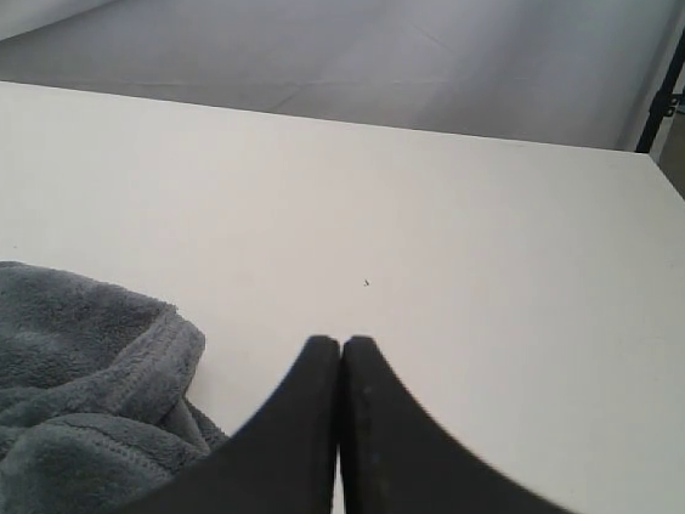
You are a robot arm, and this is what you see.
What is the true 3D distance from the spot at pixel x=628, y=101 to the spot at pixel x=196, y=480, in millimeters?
1215 millimetres
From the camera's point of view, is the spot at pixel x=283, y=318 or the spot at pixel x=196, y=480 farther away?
The spot at pixel x=283, y=318
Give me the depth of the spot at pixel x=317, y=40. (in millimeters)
1053 millimetres
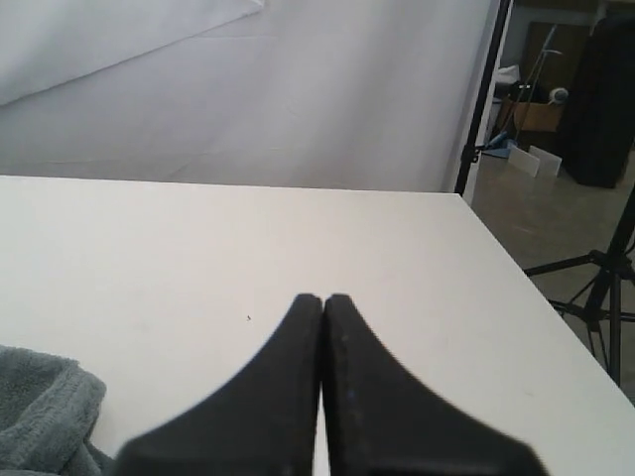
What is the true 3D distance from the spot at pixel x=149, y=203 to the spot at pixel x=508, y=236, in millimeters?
2150 millimetres
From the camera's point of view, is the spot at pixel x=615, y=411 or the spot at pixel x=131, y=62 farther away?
The spot at pixel x=131, y=62
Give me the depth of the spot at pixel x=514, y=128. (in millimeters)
3856 millimetres
